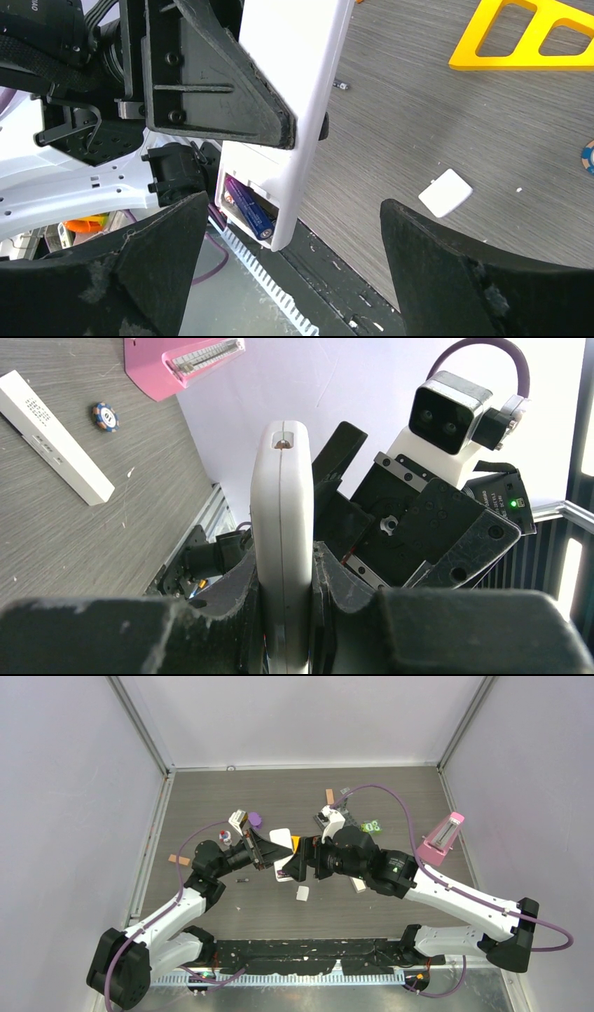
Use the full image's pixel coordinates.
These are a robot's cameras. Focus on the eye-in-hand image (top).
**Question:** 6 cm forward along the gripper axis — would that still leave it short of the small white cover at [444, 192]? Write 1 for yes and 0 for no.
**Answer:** 1

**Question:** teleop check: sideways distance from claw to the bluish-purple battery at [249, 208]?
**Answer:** Around 2.3 cm left.

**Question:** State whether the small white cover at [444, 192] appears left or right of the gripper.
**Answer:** Right, judging by the image.

